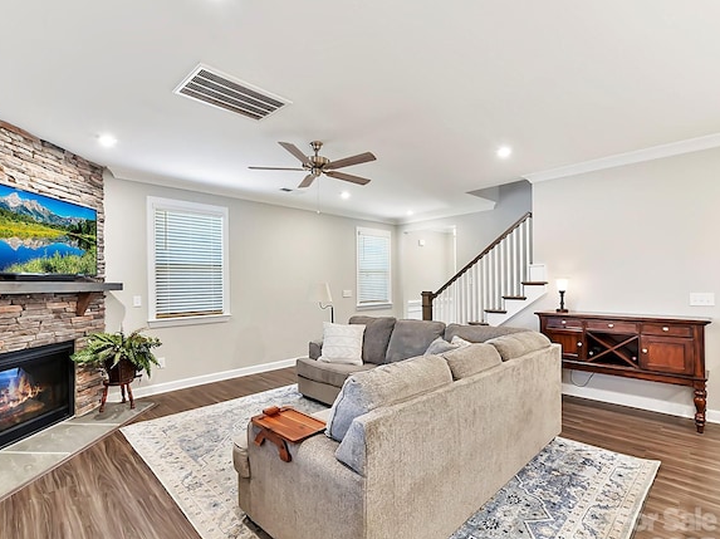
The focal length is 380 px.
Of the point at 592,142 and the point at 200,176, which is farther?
the point at 200,176

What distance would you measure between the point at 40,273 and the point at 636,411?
6.02 meters

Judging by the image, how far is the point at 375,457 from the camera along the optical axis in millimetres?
1548

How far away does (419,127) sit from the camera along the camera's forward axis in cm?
337

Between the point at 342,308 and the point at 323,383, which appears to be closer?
the point at 323,383

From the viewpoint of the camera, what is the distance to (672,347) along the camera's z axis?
12.0 feet

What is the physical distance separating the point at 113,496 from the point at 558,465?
10.2 feet

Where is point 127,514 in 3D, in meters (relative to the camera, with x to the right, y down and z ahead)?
(-1.40, 1.48, 2.21)

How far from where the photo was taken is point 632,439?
3372 millimetres

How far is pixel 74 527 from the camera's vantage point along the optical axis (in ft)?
6.85

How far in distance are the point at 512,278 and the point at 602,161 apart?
5.54ft

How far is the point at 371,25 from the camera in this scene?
79.8 inches

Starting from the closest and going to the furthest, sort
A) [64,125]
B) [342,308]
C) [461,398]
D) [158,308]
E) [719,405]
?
[461,398] → [64,125] → [719,405] → [158,308] → [342,308]

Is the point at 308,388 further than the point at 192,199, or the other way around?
the point at 192,199

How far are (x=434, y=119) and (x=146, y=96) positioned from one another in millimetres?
2191

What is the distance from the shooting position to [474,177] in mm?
5046

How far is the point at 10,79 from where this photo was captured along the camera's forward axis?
96.2 inches

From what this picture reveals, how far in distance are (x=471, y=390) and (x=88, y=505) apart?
2.47 m

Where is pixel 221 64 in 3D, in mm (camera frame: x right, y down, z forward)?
(-844, -1243, 2331)

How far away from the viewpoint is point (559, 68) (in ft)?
8.19

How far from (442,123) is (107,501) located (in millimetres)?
3687

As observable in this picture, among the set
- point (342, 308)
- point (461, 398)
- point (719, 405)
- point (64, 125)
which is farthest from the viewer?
point (342, 308)

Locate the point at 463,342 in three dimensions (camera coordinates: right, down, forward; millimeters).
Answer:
(843, 603, 3180)
